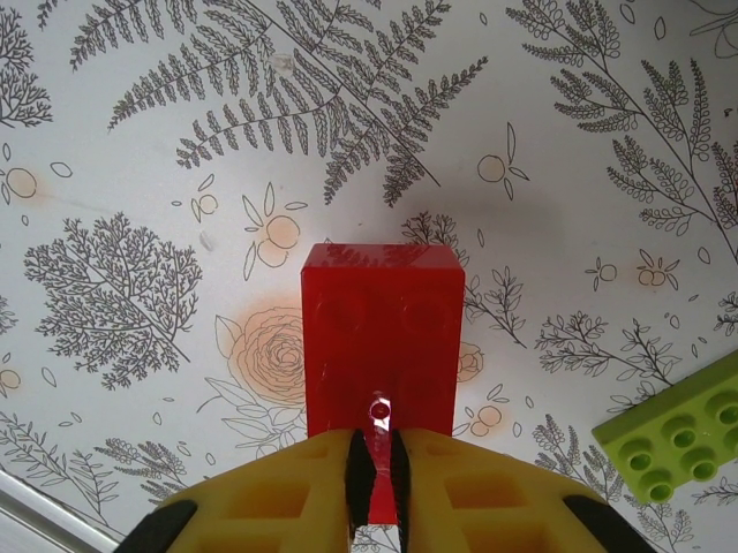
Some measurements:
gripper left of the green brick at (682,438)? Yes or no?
Yes
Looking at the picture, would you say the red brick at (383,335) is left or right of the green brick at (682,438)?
Left
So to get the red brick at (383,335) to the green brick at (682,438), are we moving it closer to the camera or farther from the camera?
Farther
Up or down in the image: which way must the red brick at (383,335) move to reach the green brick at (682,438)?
Down
